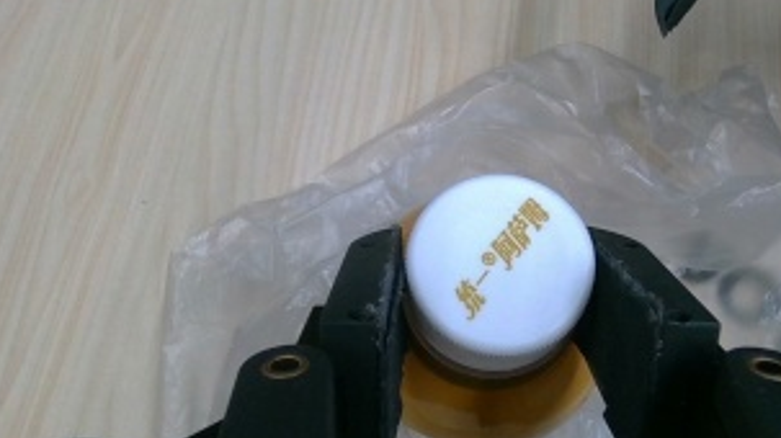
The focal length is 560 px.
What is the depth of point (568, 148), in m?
0.245
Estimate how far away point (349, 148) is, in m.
0.278
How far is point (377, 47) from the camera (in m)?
0.297
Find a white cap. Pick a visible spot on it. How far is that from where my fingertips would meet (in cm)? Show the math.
Where the fingertips would meet: pixel (491, 276), depth ≈ 11.4 cm
White cap: pixel (498, 248), depth ≈ 7.3 cm
Forward = object depth − fingertip depth = 7.3 − 11.4 = -4.1 cm
Right of the fingertips ≈ -0.2 cm
Down from the fingertips ≈ -0.6 cm
Straight-line distance = √(forward² + right² + down²) = √((-4.1)² + (-0.2)² + (-0.6)²) = 4.1 cm
